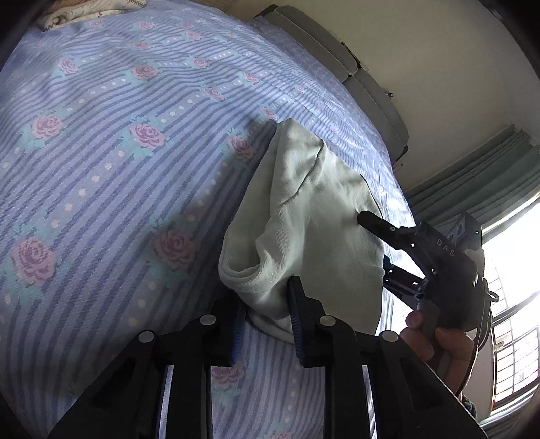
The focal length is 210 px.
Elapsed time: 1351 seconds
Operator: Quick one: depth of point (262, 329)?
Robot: approximately 10.4 cm
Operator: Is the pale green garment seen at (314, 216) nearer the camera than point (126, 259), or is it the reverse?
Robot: point (126, 259)
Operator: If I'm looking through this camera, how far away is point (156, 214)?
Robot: approximately 8.7 cm
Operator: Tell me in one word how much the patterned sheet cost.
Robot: Unknown
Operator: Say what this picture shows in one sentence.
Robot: It shows a pale piece of fabric being handled with black gripper devices on a bed covered with a floral striped sheet.
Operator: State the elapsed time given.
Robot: 1351 seconds
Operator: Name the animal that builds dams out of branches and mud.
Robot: The beaver
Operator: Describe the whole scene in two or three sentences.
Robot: A pale grey-green piece of cloth lies bunched up on a blue striped sheet patterned with pink roses. Black gripper fingers reach in from the bottom, and a hand holds a black device at the right. Behind the bed are a dark headboard, a plain wall and a bright window with a blind or curtain.
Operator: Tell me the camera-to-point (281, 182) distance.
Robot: approximately 12.8 cm
